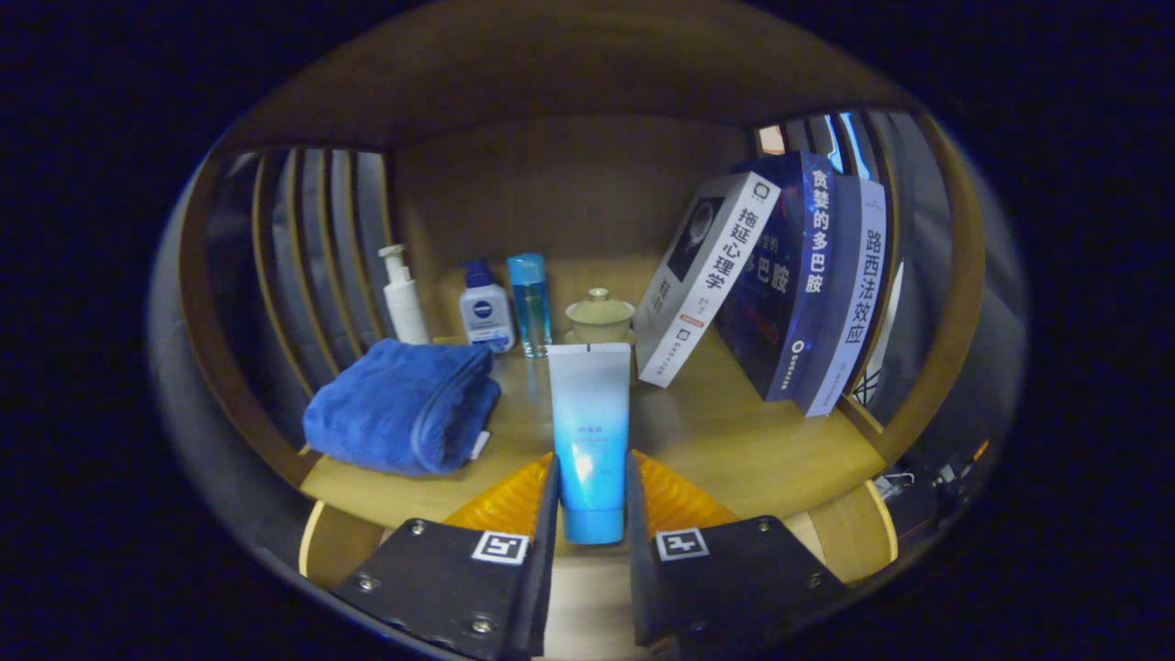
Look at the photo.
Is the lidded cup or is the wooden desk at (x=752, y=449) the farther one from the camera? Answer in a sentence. The lidded cup is more distant.
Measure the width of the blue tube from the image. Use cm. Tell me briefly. Around 3.4 cm across.
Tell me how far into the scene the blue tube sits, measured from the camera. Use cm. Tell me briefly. Estimated at 13.5 cm.
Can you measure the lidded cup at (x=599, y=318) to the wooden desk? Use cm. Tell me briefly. Approximately 21.8 cm.
